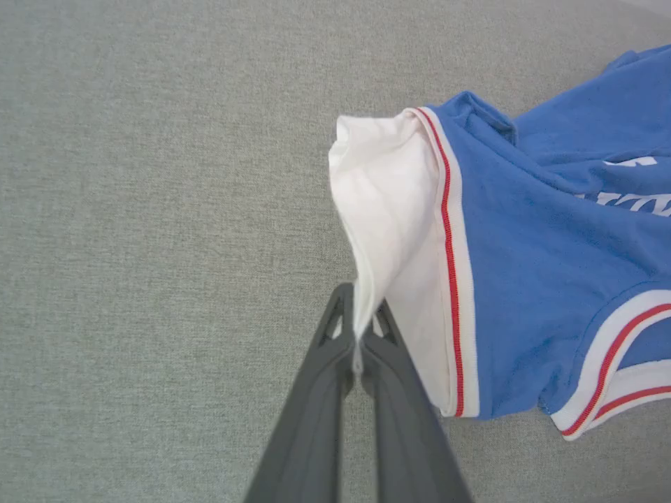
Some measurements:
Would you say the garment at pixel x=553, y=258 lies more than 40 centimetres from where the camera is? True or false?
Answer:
false
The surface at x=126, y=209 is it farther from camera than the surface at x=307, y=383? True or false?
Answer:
true
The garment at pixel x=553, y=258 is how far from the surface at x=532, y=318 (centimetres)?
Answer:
3.9 centimetres
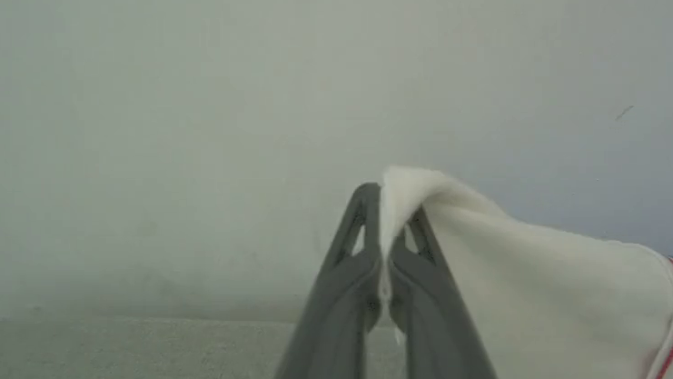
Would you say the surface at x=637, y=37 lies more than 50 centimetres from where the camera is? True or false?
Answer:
false
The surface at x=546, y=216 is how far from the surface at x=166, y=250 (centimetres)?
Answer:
35.8 centimetres
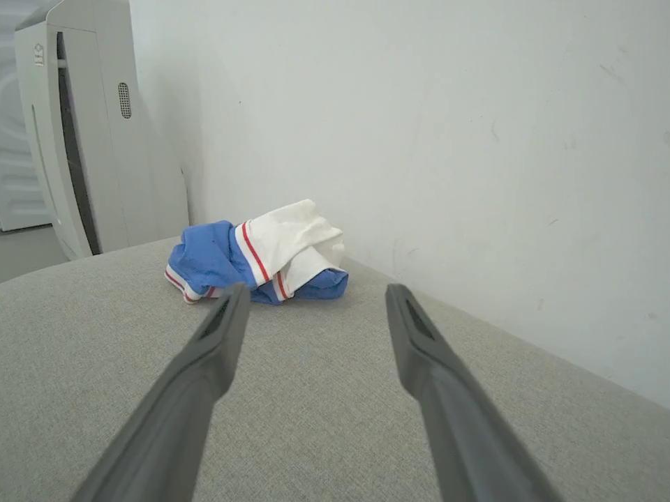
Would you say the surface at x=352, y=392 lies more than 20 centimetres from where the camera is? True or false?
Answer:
true
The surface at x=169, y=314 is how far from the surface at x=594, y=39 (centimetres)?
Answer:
60.6 centimetres
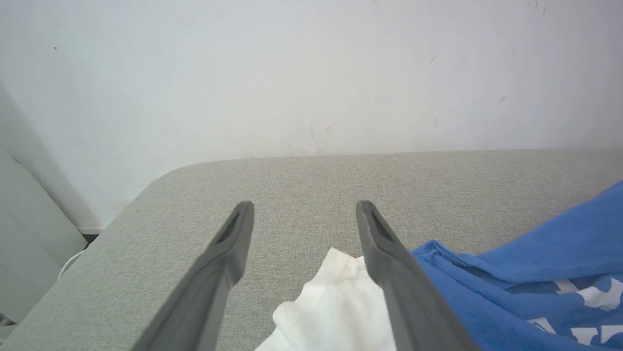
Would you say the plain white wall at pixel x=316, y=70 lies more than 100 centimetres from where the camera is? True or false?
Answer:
false
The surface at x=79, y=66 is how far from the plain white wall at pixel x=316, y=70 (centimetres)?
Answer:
52.7 centimetres
